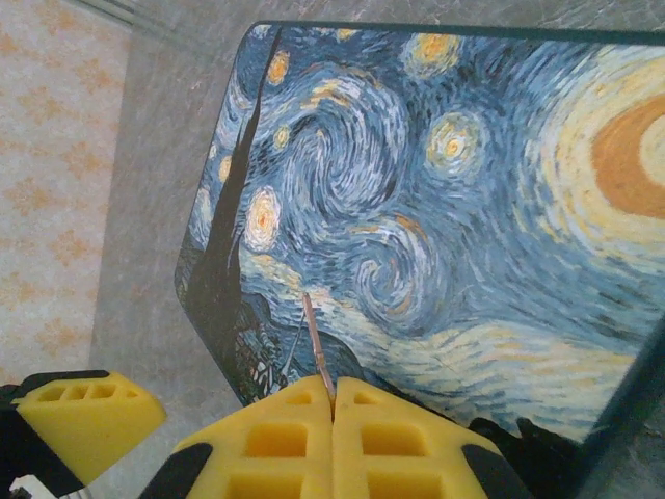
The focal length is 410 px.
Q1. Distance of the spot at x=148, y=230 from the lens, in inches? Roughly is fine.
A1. About 18 in

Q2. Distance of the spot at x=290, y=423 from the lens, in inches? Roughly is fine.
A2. About 3 in

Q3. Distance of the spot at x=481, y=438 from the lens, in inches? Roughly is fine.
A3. About 3 in

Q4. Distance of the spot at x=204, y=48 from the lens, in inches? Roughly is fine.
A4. About 16 in

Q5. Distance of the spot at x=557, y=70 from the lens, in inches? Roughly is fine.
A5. About 3 in

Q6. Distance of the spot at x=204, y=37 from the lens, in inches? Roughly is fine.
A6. About 16 in

